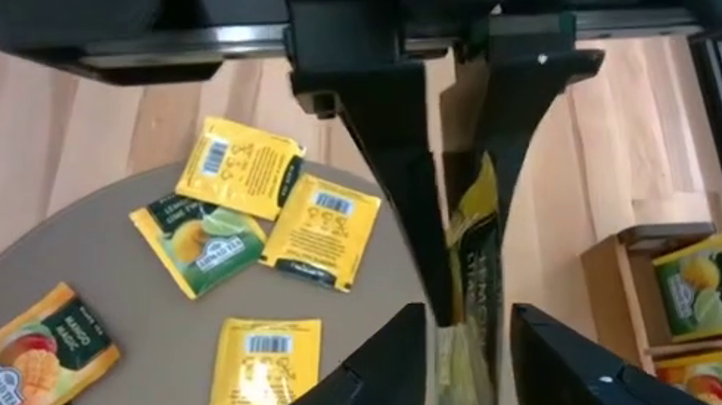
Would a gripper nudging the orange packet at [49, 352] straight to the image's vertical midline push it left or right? Right
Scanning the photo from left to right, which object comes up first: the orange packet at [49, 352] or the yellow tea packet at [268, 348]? The orange packet
